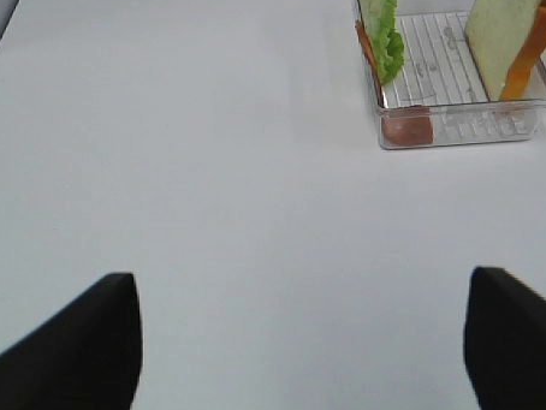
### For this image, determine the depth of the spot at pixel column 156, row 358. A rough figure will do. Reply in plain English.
In this image, the depth of the spot at pixel column 156, row 358 is roughly 378mm.

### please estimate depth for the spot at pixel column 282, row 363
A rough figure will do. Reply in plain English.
From the lens, the spot at pixel column 282, row 363 is about 370mm away.

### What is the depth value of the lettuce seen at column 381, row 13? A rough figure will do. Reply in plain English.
Seen from the camera, the lettuce seen at column 381, row 13 lies at a depth of 468mm.

